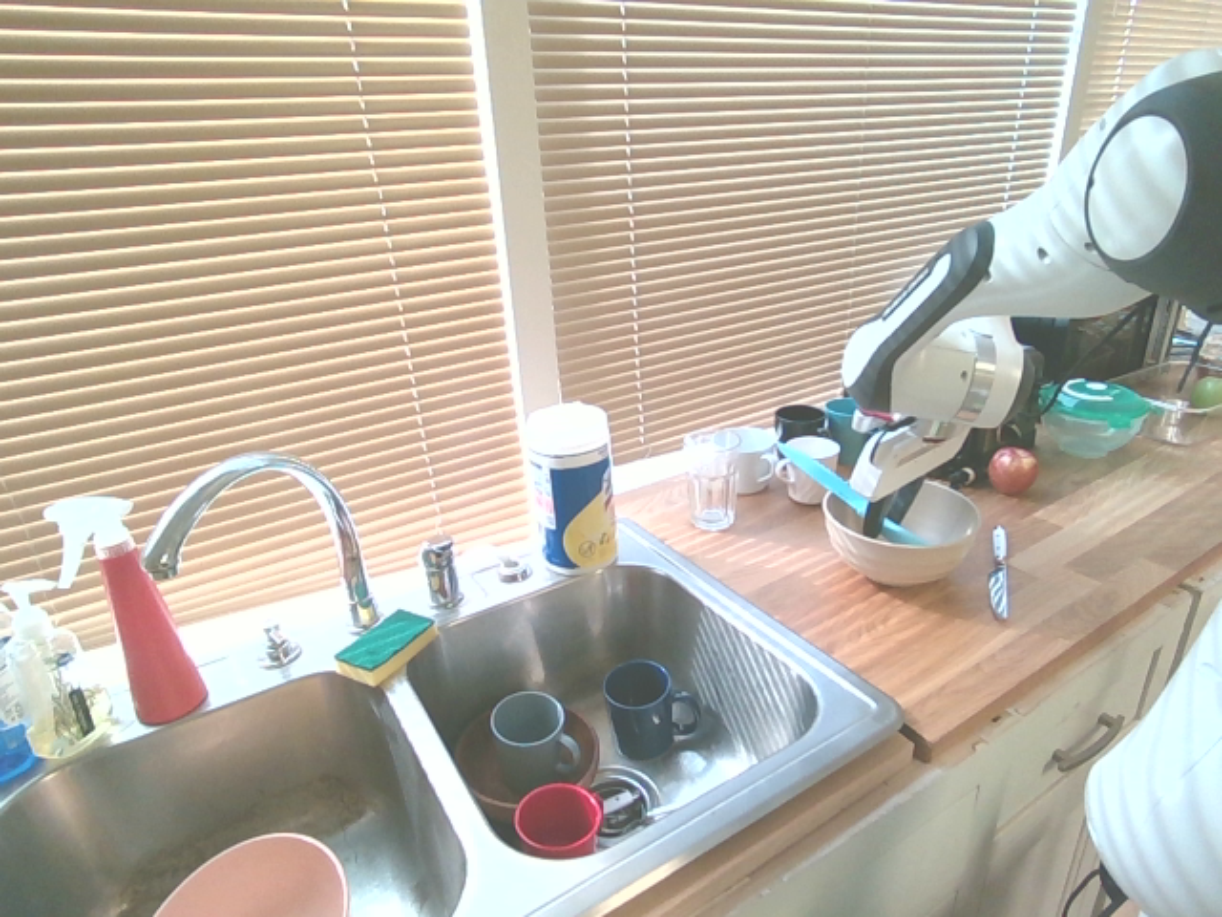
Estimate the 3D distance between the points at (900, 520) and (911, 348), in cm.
37.6
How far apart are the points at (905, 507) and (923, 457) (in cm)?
10.1
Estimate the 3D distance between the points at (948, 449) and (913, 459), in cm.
8.8
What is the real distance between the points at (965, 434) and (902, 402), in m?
0.260
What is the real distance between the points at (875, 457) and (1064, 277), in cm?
34.0
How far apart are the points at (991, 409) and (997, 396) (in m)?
0.015
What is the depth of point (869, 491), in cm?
86.7
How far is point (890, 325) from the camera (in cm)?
69.8
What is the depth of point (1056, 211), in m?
0.520
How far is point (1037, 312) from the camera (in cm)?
58.3
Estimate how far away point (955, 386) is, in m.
0.731
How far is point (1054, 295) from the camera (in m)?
0.556
